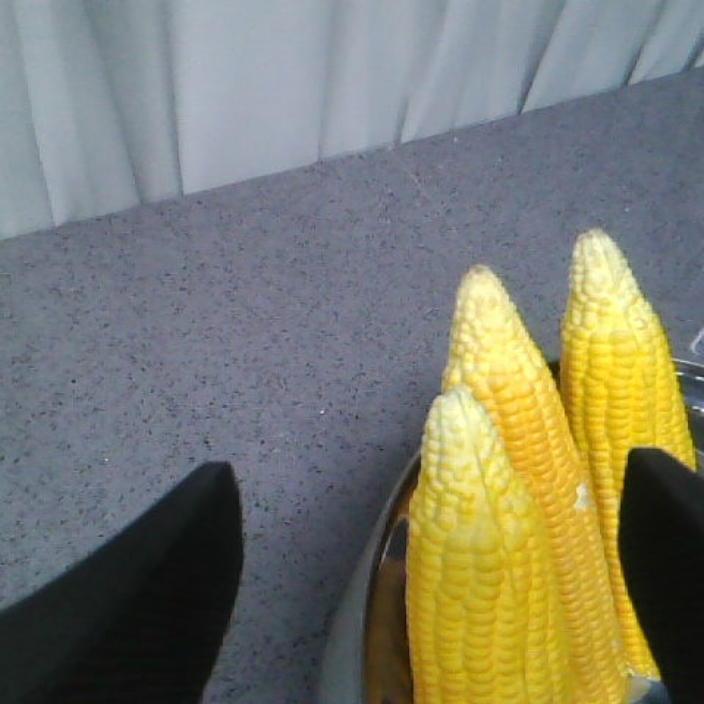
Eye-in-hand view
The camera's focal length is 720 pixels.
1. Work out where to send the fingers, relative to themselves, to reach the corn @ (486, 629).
Right: 17 millimeters, then down: 79 millimeters, then forward: 53 millimeters
